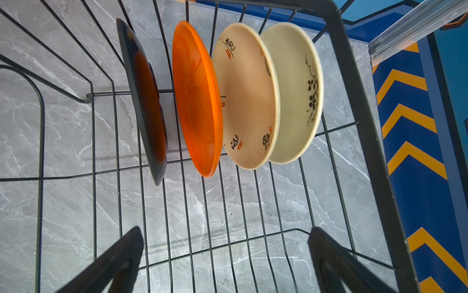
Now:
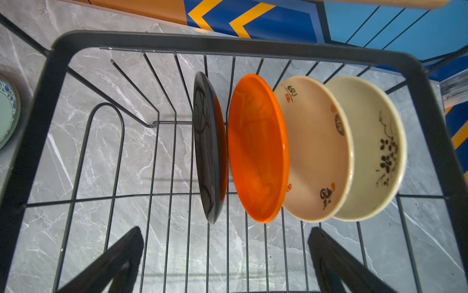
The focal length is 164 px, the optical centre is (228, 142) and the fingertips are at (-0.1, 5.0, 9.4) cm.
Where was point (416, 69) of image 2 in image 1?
[333, 12]
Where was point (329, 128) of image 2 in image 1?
[262, 74]
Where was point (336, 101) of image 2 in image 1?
[263, 44]
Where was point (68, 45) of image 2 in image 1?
out of view
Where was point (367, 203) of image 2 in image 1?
[301, 140]
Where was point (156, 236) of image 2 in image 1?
[109, 217]
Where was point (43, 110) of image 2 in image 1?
out of view
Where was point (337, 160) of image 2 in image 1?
[270, 104]
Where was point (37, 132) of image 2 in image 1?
out of view
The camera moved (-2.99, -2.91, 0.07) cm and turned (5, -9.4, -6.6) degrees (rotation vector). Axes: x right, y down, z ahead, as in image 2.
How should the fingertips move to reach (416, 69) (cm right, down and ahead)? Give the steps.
Same point in image 1: (333, 12)
Lens distortion: small, but non-square pixels can throw off triangulation
Depth ≈ 14.3 cm
Right of the camera ≈ 16.4 cm
Down from the camera ≈ -5.9 cm
From the fingertips = (right, down, depth) − fingertips = (16.4, -5.9, 14.3) − (-0.1, 5.0, 9.4) = (16.5, -10.9, 4.9) cm
Would closing now pinch that exact spot? no
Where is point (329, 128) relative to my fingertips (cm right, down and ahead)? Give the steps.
Same point in image 1: (262, 74)
Lens distortion: small, but non-square pixels can throw off triangulation
Depth ≈ 15.3 cm
Right of the camera = (x − centre x) × depth ÷ focal length = (329 − 228) × 15.3 ÷ 164 = 9.4 cm
Down from the camera = (y − centre y) × depth ÷ focal length = (128 − 142) × 15.3 ÷ 164 = -1.3 cm
From the fingertips = (right, down, depth) − fingertips = (9.4, -1.3, 15.3) − (-0.1, 5.0, 9.4) = (9.5, -6.3, 5.9) cm
Would closing now pinch that exact spot? no
